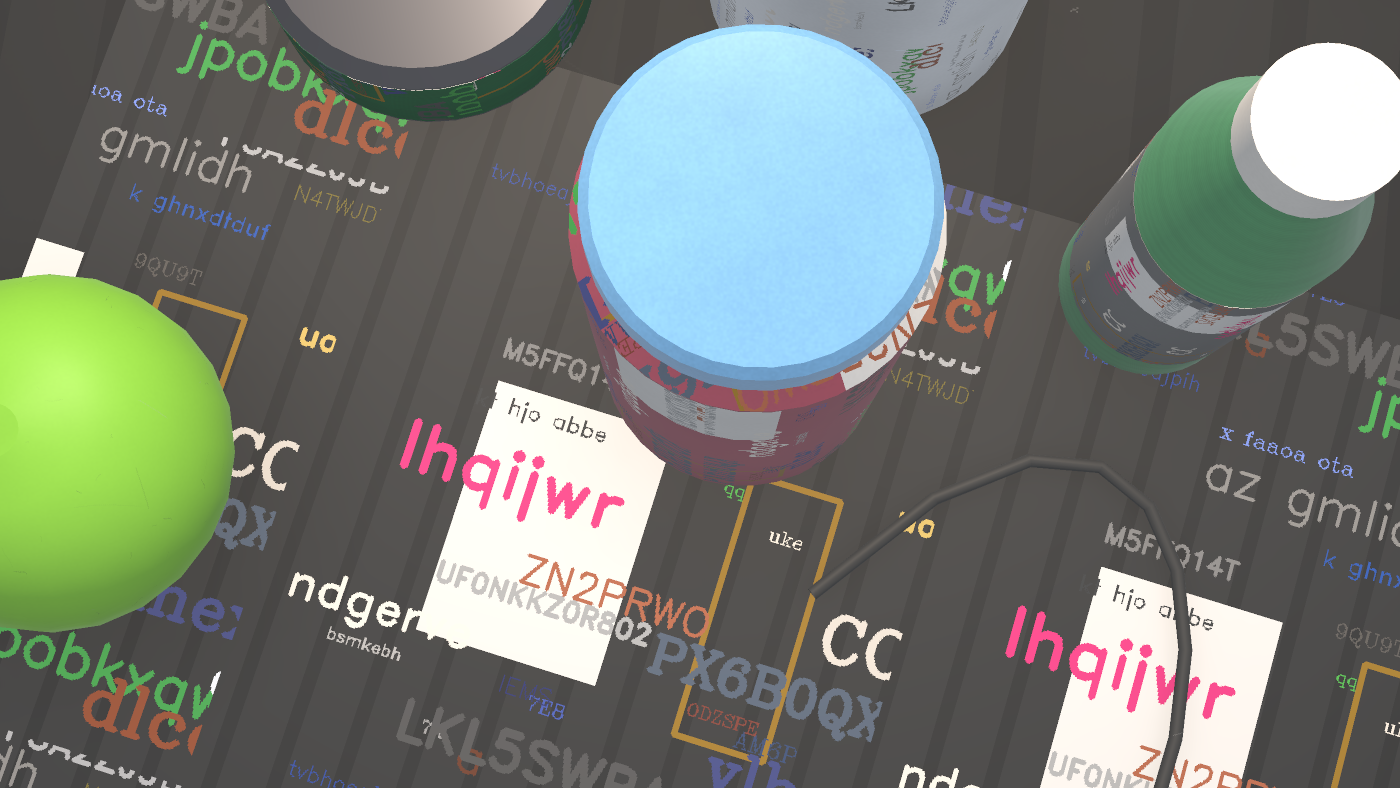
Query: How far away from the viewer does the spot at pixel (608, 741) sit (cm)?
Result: 46.7 centimetres
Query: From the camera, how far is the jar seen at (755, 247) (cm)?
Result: 32.9 centimetres
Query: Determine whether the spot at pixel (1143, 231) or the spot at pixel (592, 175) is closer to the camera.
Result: The spot at pixel (592, 175)
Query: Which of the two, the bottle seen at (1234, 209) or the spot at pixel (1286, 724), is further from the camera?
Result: The spot at pixel (1286, 724)
